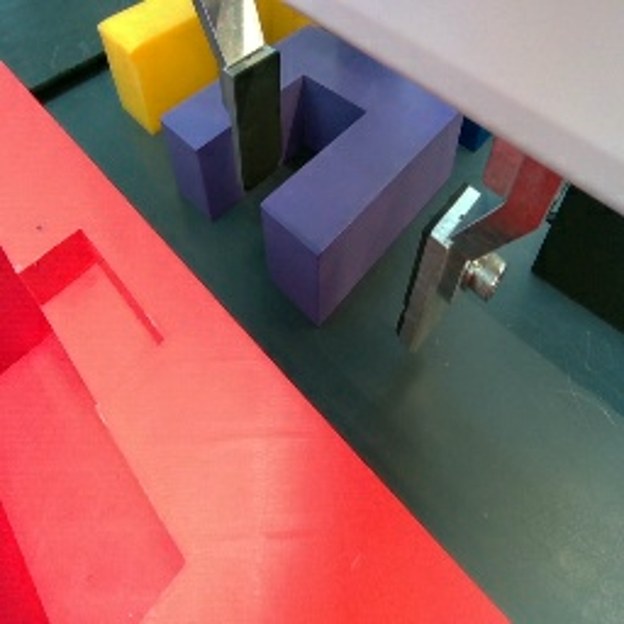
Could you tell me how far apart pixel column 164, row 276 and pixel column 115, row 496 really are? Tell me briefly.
About 56 mm, straight-line.
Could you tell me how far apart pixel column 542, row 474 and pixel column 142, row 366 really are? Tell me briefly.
About 121 mm, straight-line.
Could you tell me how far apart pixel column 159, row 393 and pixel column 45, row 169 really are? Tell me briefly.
About 77 mm, straight-line.
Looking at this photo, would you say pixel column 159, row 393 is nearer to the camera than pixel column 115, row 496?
Yes.
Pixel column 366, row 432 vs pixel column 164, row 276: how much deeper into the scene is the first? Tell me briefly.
Depth difference is 37 mm.
